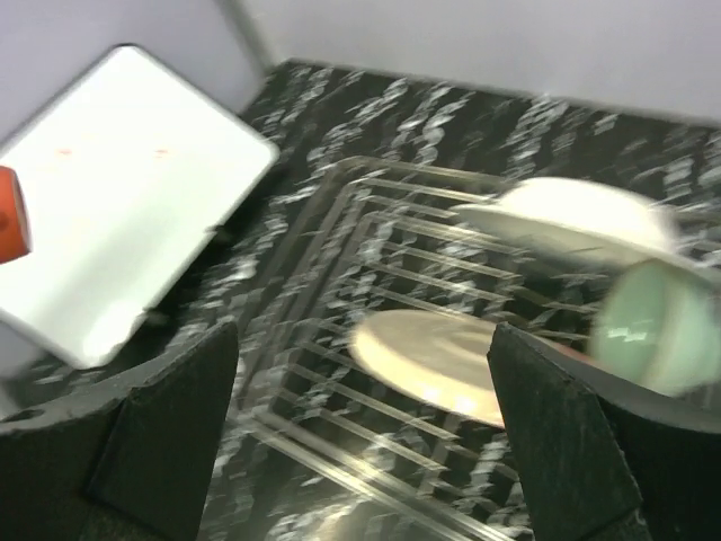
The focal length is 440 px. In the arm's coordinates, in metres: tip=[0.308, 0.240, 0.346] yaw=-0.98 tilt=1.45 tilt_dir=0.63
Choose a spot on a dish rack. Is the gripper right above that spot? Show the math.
Dish rack: at (381, 245)
Where the gripper would land: (474, 474)
Error right in the image ≈ -0.079 m
Error up in the image ≈ 0.278 m
Image right, in the arm's axes = (cos(yaw), sin(yaw)) = (cos(-0.98), sin(-0.98)) = (0.557, -0.830)
Image up, in the arm's axes = (-sin(yaw), cos(yaw)) = (0.830, 0.557)
Move = error right * image right + error up * image up = -0.079 * (0.557, -0.830) + 0.278 * (0.830, 0.557) = (0.187, 0.220) m
Target = tip + move = (0.308, 0.240) + (0.187, 0.220) = (0.495, 0.460) m
Length of the move = sqrt(0.187^2 + 0.220^2) = 0.289 m
Lined up (within 0.02 m)? 0.289 >= 0.02, so no
